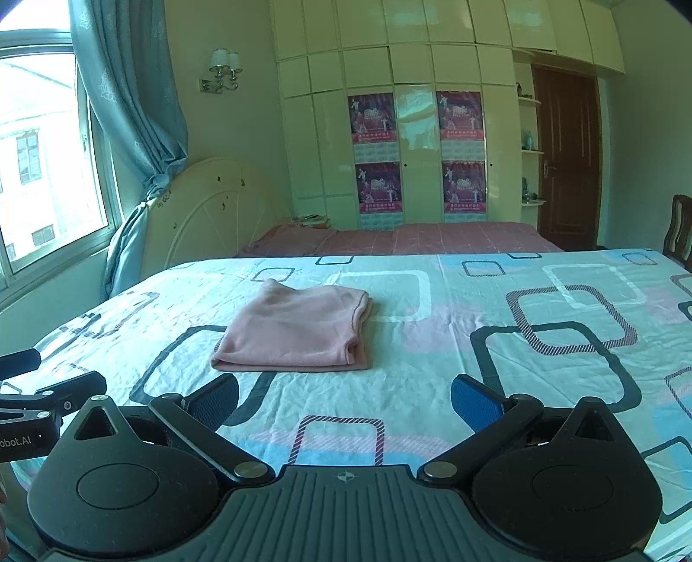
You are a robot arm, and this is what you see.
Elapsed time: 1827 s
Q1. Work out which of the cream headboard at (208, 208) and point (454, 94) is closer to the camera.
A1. the cream headboard at (208, 208)

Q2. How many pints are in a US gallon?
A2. There are 8 pints in a US gallon.

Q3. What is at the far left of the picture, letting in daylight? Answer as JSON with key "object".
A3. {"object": "window"}

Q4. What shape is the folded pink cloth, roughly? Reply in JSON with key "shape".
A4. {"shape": "rectangular"}

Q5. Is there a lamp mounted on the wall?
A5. Yes, there is.

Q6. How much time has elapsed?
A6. 1827 seconds

